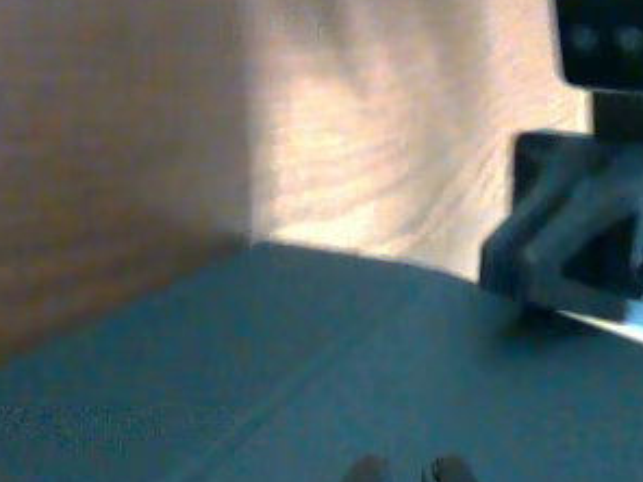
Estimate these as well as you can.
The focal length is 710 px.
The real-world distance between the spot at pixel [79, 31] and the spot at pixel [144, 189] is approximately 6cm.
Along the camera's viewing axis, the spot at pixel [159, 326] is 23cm out.
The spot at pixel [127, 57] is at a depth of 23cm.
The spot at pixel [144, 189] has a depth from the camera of 25cm.
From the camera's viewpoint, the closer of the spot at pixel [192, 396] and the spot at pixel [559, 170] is the spot at pixel [192, 396].
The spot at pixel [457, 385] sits 20cm from the camera.
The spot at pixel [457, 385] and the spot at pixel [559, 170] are 9cm apart.
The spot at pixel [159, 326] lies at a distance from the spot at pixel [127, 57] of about 9cm.
